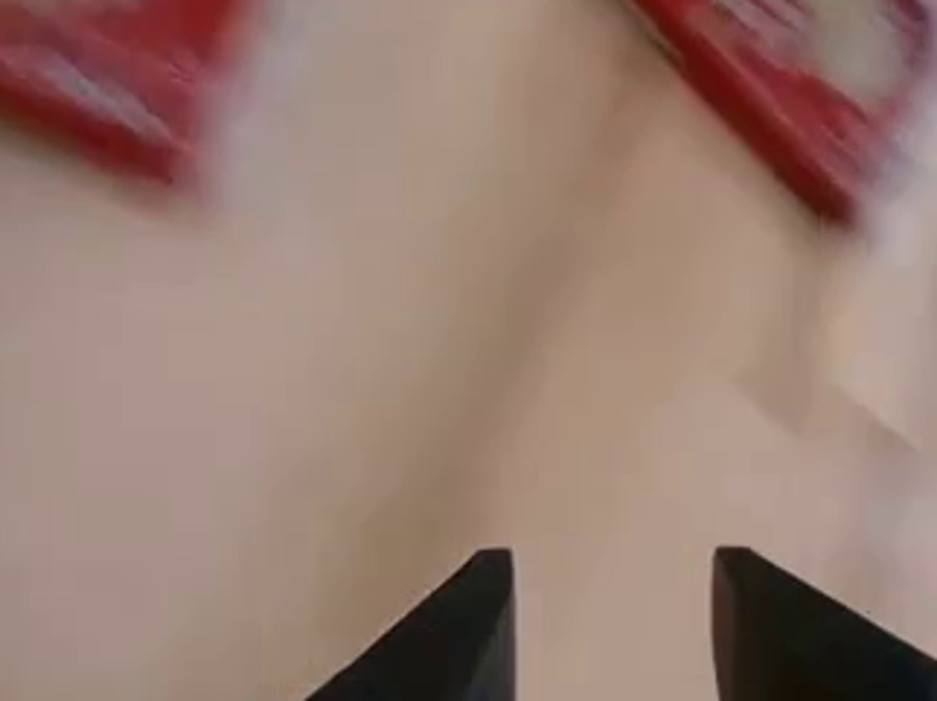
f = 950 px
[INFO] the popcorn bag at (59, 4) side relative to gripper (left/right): Left.
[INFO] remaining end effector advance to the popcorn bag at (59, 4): 10 cm.
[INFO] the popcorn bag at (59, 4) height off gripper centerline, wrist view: 7 cm up.
